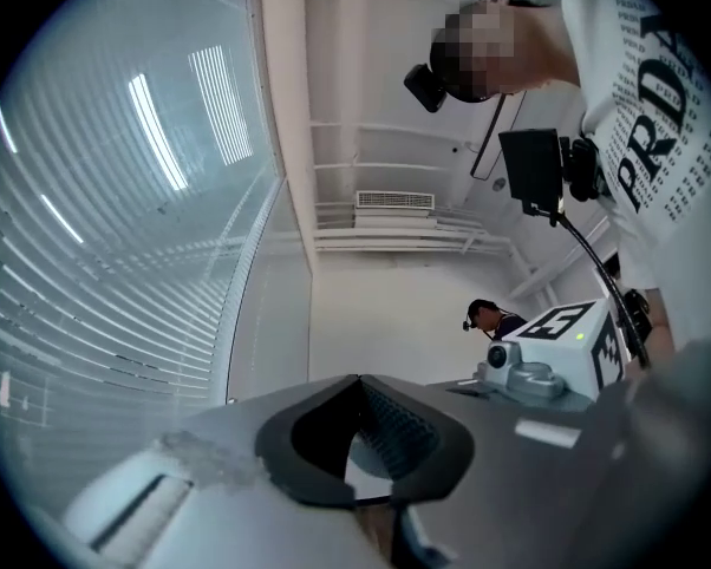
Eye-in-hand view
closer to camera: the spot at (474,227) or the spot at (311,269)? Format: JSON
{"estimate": "spot at (311,269)"}

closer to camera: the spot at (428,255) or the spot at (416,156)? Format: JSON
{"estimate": "spot at (416,156)"}

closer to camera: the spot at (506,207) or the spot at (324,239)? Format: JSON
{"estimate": "spot at (324,239)"}

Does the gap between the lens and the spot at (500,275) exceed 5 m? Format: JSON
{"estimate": false}

